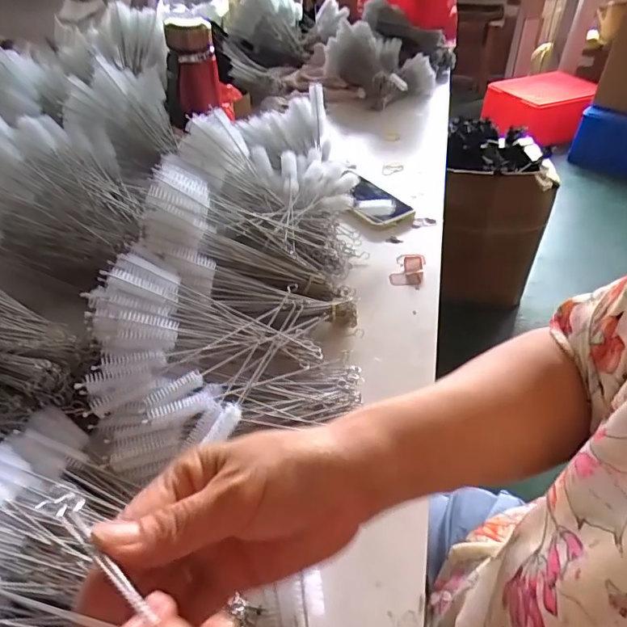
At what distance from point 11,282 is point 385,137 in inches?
26.97

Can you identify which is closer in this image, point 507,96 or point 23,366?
point 23,366

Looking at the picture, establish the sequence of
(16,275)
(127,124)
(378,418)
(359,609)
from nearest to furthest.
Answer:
(378,418), (359,609), (16,275), (127,124)

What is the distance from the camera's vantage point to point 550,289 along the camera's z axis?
173.6 centimetres

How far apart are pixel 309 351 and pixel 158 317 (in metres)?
0.14

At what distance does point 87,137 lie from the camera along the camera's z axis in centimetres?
57.9

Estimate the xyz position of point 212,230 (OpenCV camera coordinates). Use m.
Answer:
(-0.103, -0.085, 0.490)

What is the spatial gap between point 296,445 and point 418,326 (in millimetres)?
334

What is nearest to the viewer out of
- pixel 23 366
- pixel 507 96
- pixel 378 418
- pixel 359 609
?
pixel 378 418

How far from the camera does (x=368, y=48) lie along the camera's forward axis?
105.0cm

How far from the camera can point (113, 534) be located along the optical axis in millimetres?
173

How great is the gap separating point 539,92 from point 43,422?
9.061ft

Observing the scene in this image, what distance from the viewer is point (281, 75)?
1021mm

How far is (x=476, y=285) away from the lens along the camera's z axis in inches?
56.76

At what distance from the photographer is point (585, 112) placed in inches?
90.45

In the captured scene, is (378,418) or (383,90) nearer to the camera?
(378,418)

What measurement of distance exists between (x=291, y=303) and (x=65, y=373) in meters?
0.22

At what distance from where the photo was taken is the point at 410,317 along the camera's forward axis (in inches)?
21.02

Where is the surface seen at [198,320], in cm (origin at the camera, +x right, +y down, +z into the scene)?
(-10.5, 0.6, 43.3)

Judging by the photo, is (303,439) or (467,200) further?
(467,200)

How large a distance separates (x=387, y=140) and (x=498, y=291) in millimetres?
791

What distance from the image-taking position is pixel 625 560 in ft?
0.55

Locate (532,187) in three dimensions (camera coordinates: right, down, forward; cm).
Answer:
(63.9, -36.6, 138.9)
